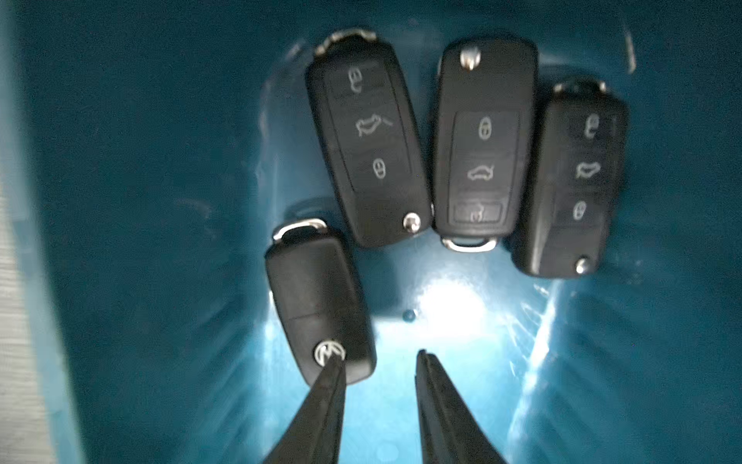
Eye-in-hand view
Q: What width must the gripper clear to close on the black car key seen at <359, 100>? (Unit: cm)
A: 3.0
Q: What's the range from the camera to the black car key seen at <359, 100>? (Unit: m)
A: 0.082
